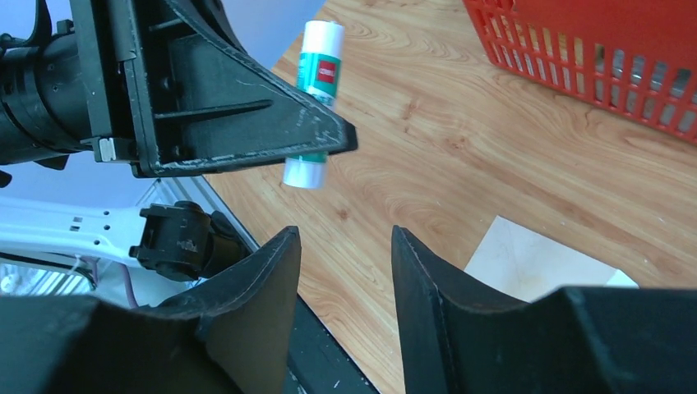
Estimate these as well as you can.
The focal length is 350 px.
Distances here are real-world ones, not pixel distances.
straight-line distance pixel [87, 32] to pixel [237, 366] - 15 cm
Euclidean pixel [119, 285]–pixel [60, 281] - 19 cm
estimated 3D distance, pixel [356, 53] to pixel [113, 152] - 50 cm
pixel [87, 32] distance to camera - 14 cm
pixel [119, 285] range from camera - 64 cm
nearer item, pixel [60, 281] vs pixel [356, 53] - Pixel [356, 53]
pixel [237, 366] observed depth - 7 cm
